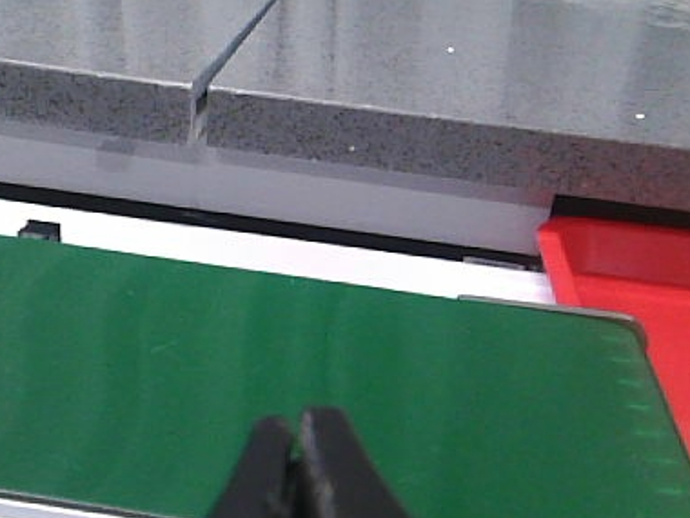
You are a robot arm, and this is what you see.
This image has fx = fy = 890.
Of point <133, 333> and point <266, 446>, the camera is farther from point <133, 333>.
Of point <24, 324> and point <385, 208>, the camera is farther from point <385, 208>.
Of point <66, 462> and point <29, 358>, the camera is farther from point <29, 358>.
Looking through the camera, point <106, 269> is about 0.371 meters away.
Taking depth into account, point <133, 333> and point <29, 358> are 0.039 meters apart.
